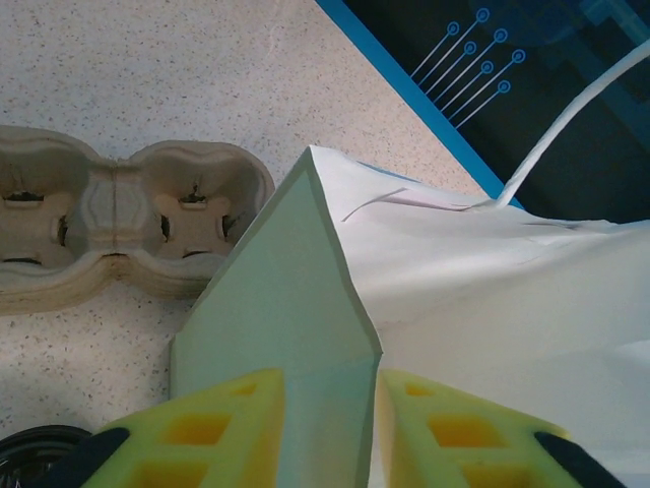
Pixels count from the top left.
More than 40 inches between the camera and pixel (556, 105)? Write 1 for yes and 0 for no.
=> 0
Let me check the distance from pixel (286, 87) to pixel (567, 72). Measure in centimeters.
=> 36.0 centimeters.
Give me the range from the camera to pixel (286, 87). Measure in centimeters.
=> 48.9 centimeters.
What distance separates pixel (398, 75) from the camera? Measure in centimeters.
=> 62.0 centimeters.
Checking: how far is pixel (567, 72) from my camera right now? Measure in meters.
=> 0.502 meters.
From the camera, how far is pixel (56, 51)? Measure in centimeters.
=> 36.9 centimeters.
